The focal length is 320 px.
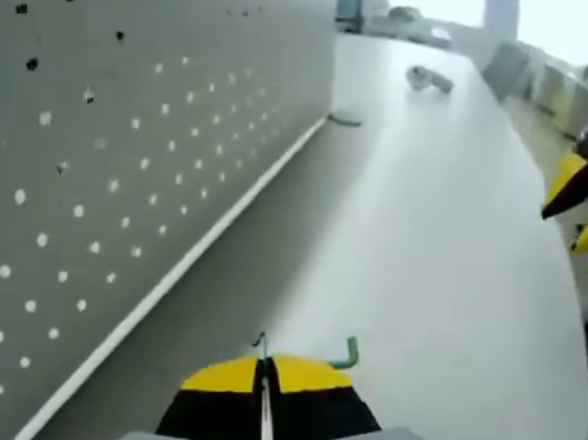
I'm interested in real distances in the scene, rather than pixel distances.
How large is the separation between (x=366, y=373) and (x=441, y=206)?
21.3 centimetres

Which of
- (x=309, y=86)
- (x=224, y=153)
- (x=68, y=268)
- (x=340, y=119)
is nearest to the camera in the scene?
(x=68, y=268)

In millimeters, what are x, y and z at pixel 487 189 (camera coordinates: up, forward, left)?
(35, 356, -251)

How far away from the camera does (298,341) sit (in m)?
0.201

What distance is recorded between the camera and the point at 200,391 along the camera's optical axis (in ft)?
0.253

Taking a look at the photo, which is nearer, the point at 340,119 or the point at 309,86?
the point at 309,86

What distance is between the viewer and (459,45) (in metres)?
3.906

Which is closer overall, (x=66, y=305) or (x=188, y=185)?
(x=66, y=305)

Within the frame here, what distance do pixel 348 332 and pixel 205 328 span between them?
0.098 metres

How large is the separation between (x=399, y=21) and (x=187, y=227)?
150.16 inches

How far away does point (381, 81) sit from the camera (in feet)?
2.379

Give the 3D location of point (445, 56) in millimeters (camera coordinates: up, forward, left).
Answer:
(785, 1295, -770)

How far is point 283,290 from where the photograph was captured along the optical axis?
235mm

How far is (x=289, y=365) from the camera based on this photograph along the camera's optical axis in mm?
94

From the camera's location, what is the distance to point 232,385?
3.22 inches

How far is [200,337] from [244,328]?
30 mm

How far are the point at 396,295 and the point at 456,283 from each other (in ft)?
0.194

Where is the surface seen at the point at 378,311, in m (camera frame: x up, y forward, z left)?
(-0.067, 0.222, -0.062)

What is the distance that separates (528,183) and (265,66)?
0.395 m

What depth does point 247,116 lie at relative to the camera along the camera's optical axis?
0.890 ft

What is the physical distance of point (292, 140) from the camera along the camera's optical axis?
0.392m

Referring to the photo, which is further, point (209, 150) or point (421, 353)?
point (209, 150)

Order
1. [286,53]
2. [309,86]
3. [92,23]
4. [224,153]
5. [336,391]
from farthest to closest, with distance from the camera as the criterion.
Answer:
1. [309,86]
2. [286,53]
3. [224,153]
4. [92,23]
5. [336,391]
